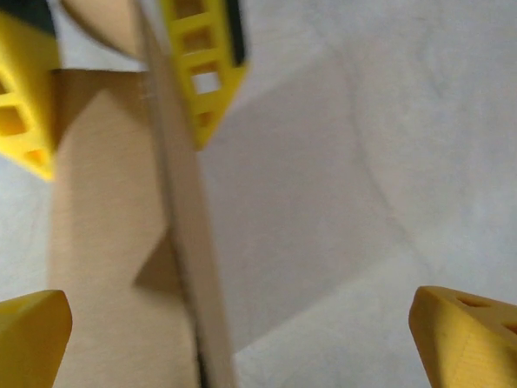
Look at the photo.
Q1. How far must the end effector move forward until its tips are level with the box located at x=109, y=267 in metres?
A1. 0.015 m

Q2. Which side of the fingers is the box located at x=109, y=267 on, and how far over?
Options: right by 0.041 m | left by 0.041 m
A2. left by 0.041 m

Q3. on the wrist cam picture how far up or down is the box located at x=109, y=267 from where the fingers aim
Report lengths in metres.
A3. up by 0.001 m

